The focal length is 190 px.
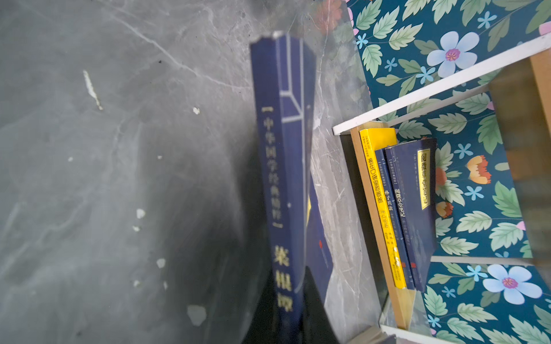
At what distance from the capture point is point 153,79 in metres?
0.115

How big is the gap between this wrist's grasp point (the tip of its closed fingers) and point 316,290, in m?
0.031

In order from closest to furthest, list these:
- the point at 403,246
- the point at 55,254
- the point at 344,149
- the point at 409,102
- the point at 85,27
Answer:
the point at 55,254 < the point at 85,27 < the point at 409,102 < the point at 403,246 < the point at 344,149

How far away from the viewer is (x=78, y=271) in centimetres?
7.9

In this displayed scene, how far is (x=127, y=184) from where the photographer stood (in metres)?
0.096

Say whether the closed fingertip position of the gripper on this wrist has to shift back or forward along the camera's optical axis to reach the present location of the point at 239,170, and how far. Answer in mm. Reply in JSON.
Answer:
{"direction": "forward", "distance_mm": 54}

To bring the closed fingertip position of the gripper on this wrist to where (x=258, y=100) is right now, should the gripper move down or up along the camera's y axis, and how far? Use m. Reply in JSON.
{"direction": "up", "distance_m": 0.067}

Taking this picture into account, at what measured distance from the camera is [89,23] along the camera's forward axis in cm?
9.8

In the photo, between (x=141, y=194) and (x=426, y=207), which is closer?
(x=141, y=194)

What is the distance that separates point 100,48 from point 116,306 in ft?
0.383

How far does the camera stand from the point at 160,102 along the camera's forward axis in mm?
115

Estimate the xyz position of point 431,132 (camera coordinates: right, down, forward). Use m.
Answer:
(0.357, -0.079, 0.470)

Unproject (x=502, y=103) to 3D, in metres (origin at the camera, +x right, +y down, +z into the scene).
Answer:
(0.320, -0.088, 0.282)

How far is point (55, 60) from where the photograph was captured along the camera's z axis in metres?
0.086

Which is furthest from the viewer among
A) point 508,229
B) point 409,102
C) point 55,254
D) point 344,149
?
point 508,229

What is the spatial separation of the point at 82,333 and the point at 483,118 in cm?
63.4

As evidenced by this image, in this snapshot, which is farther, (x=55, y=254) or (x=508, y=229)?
(x=508, y=229)

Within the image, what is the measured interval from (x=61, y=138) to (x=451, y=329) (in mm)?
810

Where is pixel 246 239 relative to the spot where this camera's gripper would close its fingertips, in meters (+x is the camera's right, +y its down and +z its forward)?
(-0.028, -0.001, 0.046)

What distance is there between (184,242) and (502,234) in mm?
639

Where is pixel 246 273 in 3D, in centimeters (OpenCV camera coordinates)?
(-2.7, 7.0, 13.6)

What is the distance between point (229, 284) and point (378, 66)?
0.565 metres

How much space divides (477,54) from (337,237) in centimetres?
48.2

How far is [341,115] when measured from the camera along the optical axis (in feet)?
1.071

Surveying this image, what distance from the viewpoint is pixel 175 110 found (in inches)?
4.76

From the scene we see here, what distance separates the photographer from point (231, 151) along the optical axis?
146 millimetres
